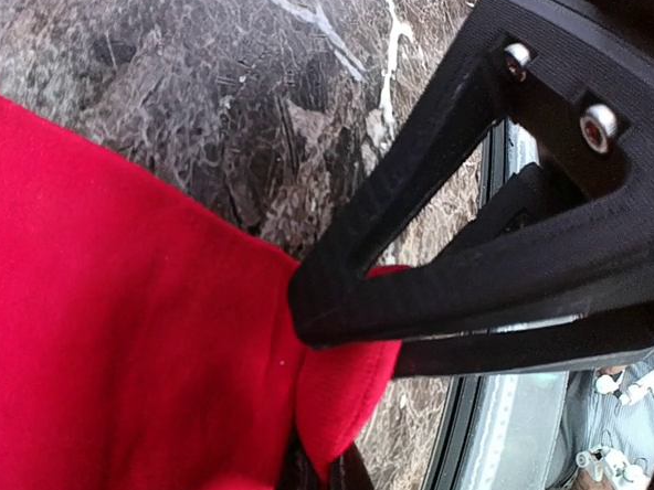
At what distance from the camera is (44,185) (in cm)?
5.2

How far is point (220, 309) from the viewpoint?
7.8cm

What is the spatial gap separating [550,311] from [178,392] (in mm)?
69

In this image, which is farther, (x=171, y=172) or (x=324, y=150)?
(x=324, y=150)

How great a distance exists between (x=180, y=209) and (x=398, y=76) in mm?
113

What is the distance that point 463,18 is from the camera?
221mm

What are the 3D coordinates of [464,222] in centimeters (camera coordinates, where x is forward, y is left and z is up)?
(18.6, -7.0, 1.2)

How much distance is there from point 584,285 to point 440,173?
3.5 centimetres

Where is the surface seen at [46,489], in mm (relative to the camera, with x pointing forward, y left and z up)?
(44, 49, -43)

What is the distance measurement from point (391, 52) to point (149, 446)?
0.16 m

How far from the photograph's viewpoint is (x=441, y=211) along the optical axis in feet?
0.54

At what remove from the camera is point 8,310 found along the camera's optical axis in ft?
0.15

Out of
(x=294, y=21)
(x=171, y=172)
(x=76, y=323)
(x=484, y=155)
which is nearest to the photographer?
(x=76, y=323)

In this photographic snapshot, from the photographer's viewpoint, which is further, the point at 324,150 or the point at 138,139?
the point at 324,150

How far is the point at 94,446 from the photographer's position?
0.05 meters

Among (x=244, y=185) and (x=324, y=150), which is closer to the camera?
(x=244, y=185)

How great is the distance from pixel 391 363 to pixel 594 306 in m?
0.05

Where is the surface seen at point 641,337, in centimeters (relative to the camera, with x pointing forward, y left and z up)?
(6.4, -7.1, -2.0)

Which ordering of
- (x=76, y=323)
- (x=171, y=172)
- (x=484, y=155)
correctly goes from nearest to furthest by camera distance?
(x=76, y=323)
(x=171, y=172)
(x=484, y=155)

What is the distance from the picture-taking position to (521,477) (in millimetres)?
311

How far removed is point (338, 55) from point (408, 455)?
0.520 ft

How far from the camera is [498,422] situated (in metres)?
0.22

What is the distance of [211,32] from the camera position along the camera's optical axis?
8.2 cm
